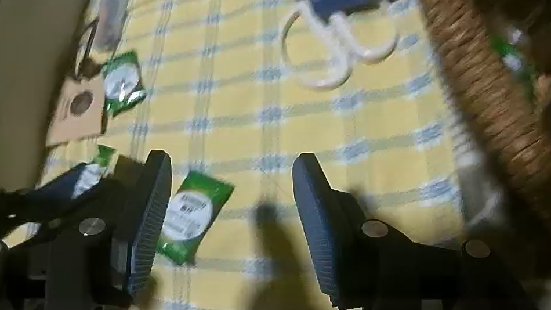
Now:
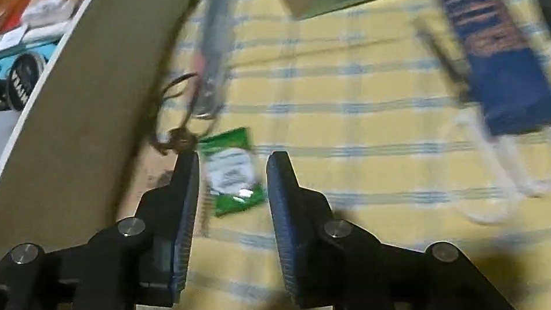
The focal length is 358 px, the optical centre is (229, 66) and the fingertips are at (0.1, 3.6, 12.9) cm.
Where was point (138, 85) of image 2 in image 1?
[61, 39]
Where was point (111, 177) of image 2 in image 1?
[41, 108]
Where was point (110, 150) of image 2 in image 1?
[37, 85]
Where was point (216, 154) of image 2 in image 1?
[111, 72]
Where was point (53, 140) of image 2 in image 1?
out of view
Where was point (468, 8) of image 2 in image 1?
out of view
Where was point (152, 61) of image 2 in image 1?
[72, 19]
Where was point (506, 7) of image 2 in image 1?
out of view
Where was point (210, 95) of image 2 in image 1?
[111, 33]
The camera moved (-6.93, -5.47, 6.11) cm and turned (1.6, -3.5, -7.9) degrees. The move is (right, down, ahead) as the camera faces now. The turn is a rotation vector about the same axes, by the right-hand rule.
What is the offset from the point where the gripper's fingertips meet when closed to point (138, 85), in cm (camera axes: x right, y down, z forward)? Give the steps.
Same point in image 1: (61, 39)
Lens distortion: too large to triangulate
Depth by eye: about 26.1 cm
Right of the camera: about -6.8 cm
Down from the camera: about 1.4 cm
From the fingertips = (right, down, depth) - fingertips = (-6.8, 1.4, 26.1) - (0.1, 3.6, 12.9) = (-6.9, -2.2, 13.2) cm
Between the fingers? no
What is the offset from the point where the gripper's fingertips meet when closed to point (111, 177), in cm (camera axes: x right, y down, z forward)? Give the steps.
Same point in image 1: (41, 108)
Lens distortion: too large to triangulate
Depth by eye: about 22.3 cm
Right of the camera: about -8.0 cm
Down from the camera: about 7.5 cm
From the fingertips = (right, down, depth) - fingertips = (-8.0, 7.5, 22.3) - (0.1, 3.6, 12.9) = (-8.1, 3.9, 9.4) cm
Between the fingers? no
